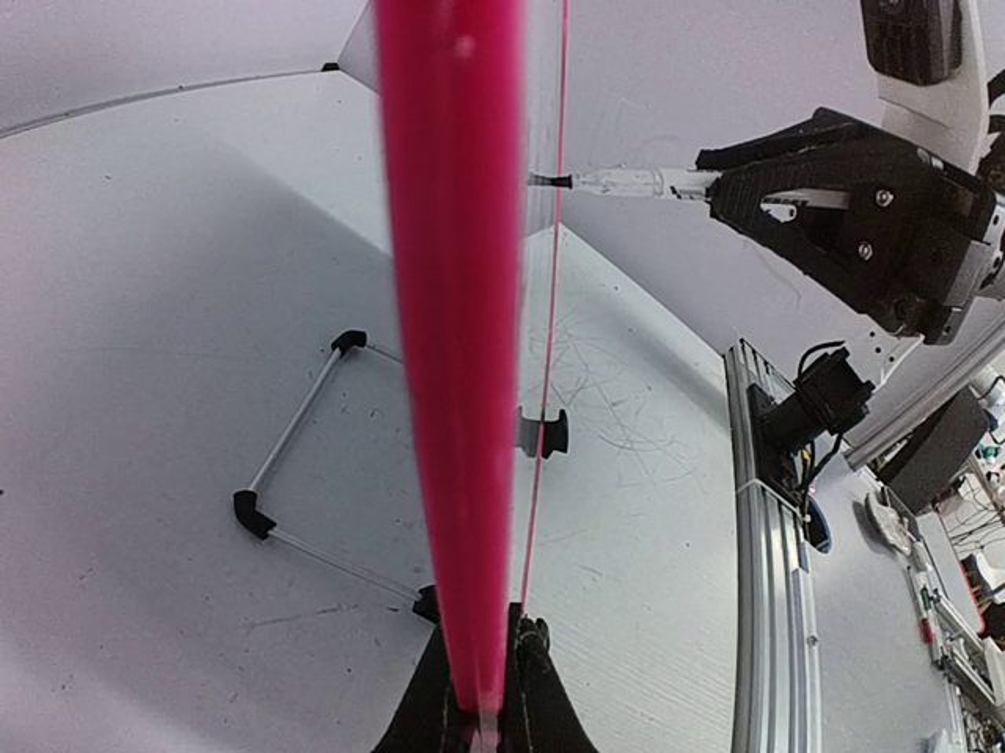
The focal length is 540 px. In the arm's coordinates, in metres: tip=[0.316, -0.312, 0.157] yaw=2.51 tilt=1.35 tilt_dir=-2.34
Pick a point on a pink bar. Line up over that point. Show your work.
Pink bar: pixel (476, 243)
Spot straight below the gripper: (305, 731)
Offset right in the image ≈ -0.043 m, ignoring height (the point only appears right of the landing spot because of the viewpoint)
Offset up in the image ≈ -0.008 m, ignoring height (the point only appears above the landing spot because of the viewpoint)
Image right, in the arm's axes = (cos(yaw), sin(yaw)) = (cos(2.51), sin(2.51)) = (-0.807, 0.590)
Image up, in the arm's axes = (-sin(yaw), cos(yaw)) = (-0.590, -0.807)
Move = offset right × image right + offset up × image up = -0.043 × (-0.807, 0.590) + (-0.008) × (-0.590, -0.807) = (0.039, -0.019) m
New position = tip + move = (0.316, -0.312) + (0.039, -0.019) = (0.355, -0.331) m
Distance to move = √(0.039² + (-0.019)²) = 0.043 m
Lined up before the move (within 0.02 m)? 0.043 ≥ 0.02, so no
